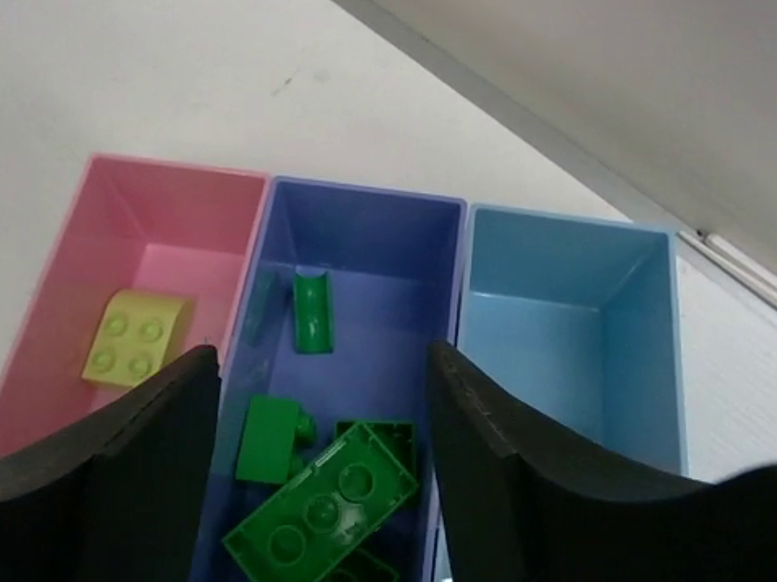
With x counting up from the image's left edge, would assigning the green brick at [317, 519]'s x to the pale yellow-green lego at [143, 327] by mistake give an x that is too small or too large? too large
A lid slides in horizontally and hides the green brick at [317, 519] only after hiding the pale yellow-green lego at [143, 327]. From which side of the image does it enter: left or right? left
